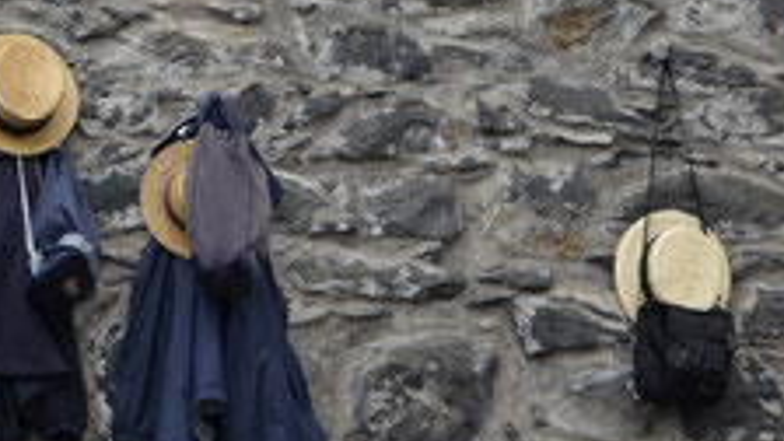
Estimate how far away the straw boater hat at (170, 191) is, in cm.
764.5
